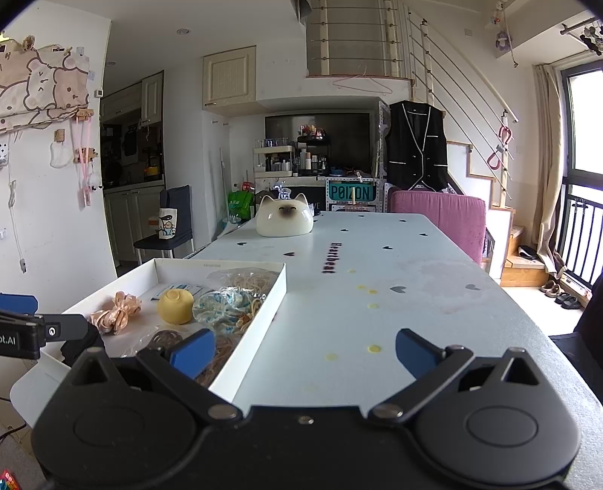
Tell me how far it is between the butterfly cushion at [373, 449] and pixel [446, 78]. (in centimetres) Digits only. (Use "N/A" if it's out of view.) N/A
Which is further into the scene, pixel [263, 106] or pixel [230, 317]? pixel [263, 106]
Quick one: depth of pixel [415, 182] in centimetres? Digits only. 187.6
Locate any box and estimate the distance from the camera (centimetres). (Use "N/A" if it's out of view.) [264, 313], 33.6 cm
